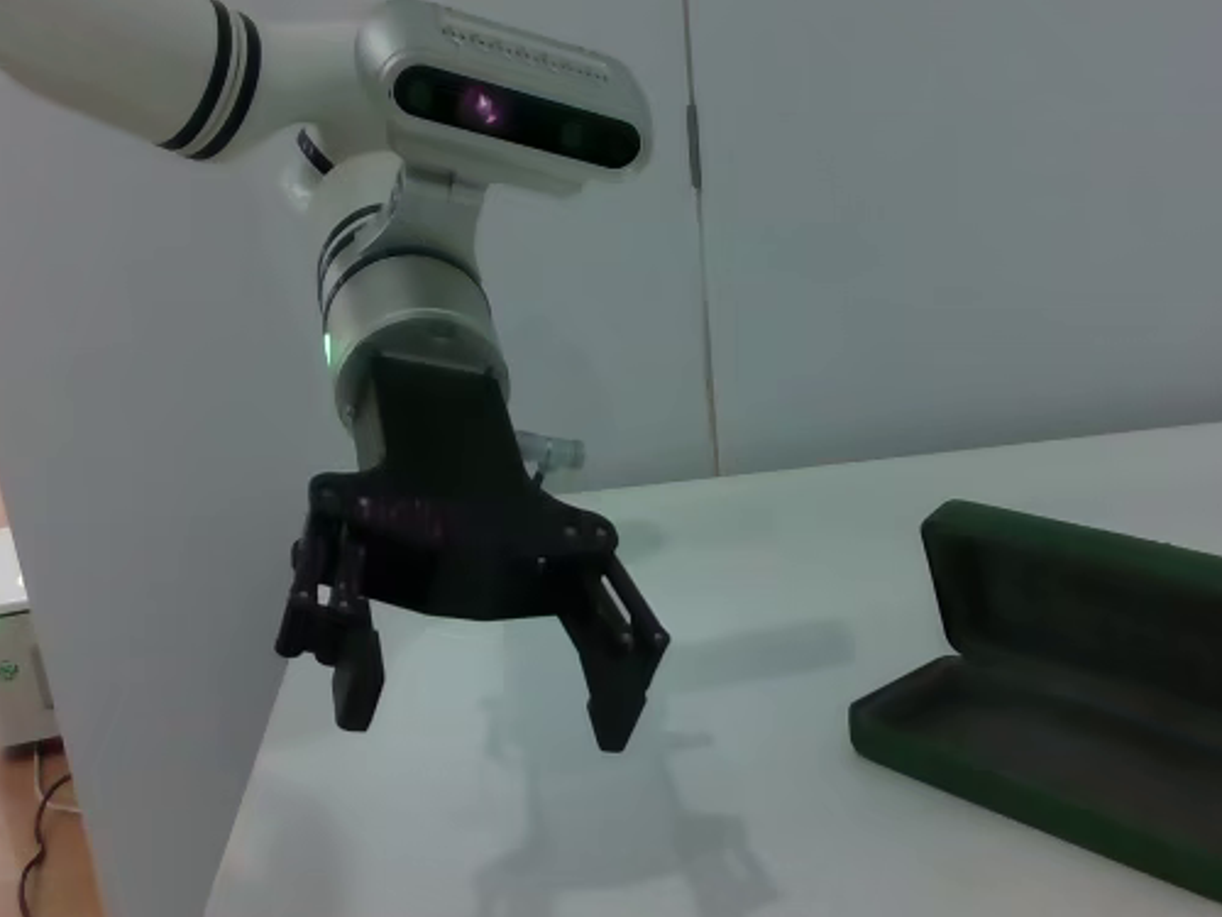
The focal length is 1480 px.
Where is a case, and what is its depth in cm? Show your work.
Pixel: (1176, 710)
Opposite edges: (1077, 843), (1191, 551)
Span in pixels = sqrt((1191 - 1077)**2 + (843 - 551)**2) = 313 px
True span ~ 10.2 cm
Distance = focal length * true span / span in pixels = 1480 * 10.2 / 313 = 48.2 cm
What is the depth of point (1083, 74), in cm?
80.7
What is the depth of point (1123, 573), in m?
0.504
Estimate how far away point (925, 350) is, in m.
0.855
